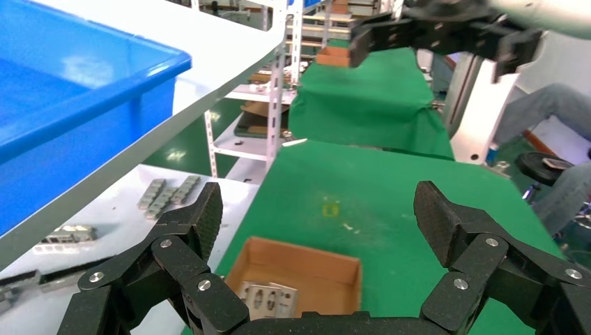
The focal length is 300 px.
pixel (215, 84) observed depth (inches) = 15.8
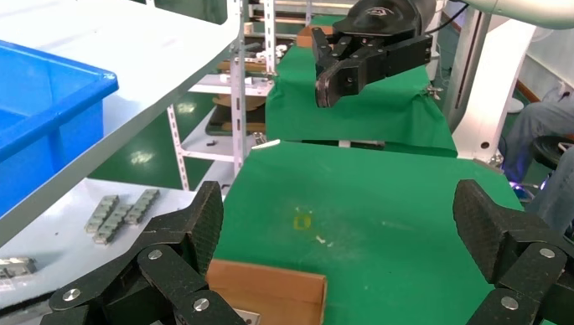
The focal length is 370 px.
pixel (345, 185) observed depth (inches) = 30.2
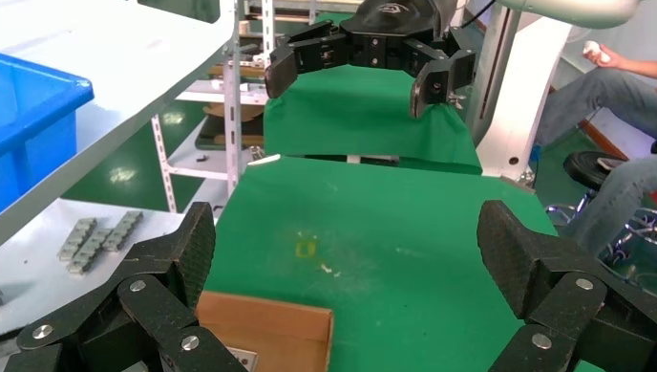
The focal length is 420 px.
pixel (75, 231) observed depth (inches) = 31.8
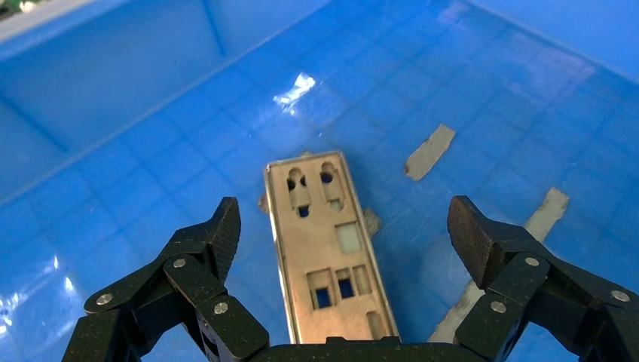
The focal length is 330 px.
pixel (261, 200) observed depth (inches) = 7.7
